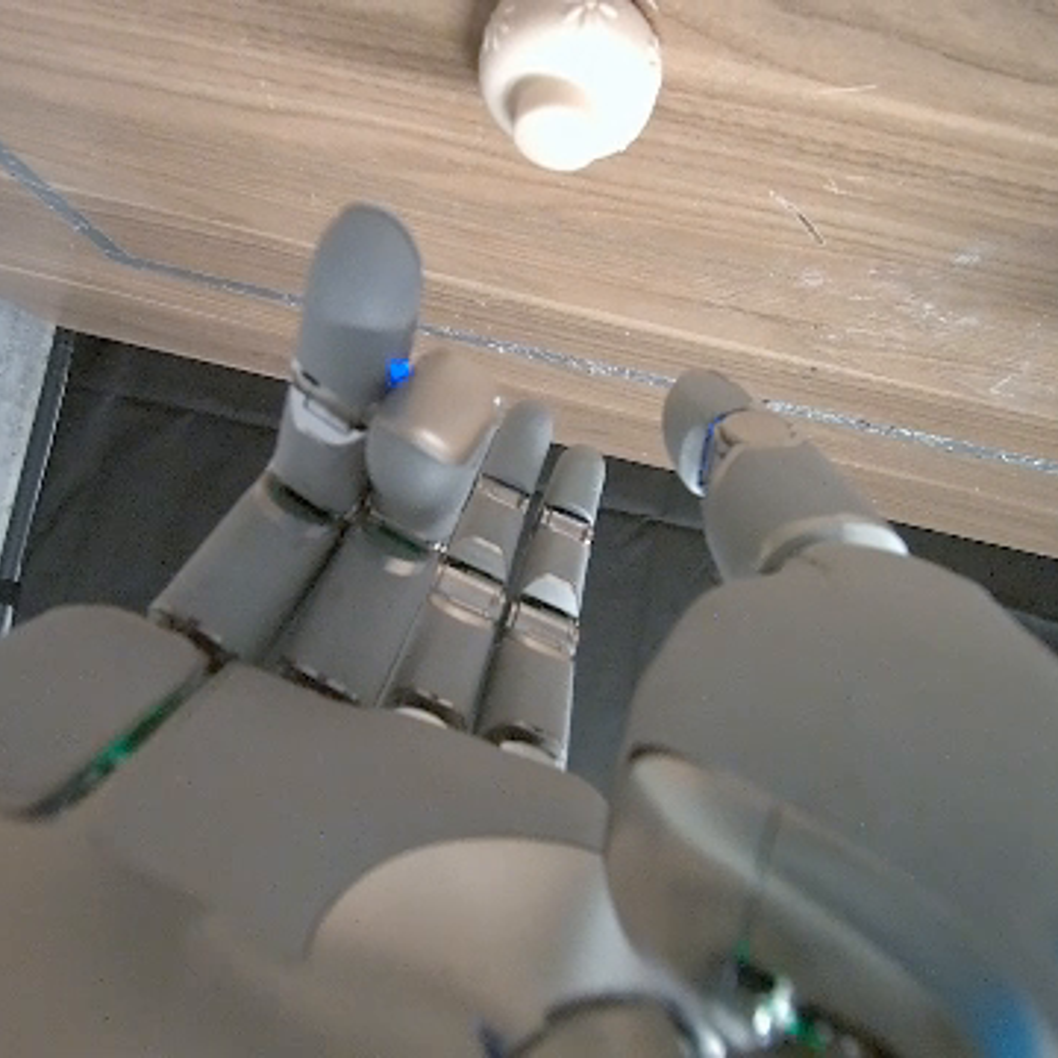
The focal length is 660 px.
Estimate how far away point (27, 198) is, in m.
0.374
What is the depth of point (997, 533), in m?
0.624
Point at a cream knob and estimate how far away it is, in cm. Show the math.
Pixel: (568, 48)
Edges: (483, 85), (659, 85)
Apparent size = 659 − 483 = 176 px
Physical size ≈ 4.7 cm
Depth = focal length × physical size ÷ apparent size = 660 × 4.7 ÷ 176 = 17.6 cm
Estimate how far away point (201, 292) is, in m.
0.462
